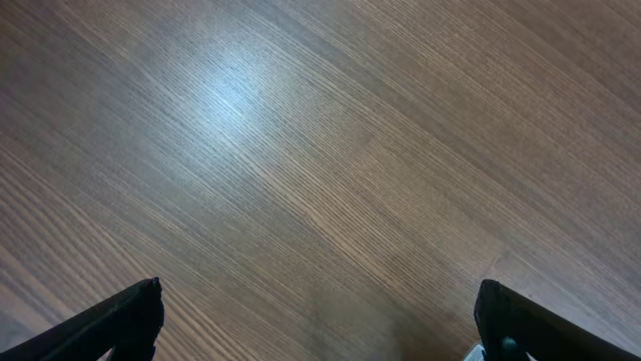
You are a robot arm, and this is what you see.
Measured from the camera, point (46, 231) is 11.3 inches away.
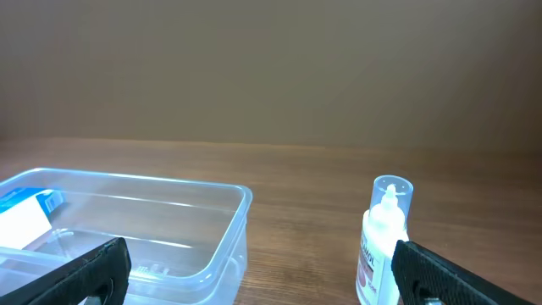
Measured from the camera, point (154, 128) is 27.0 inches away.
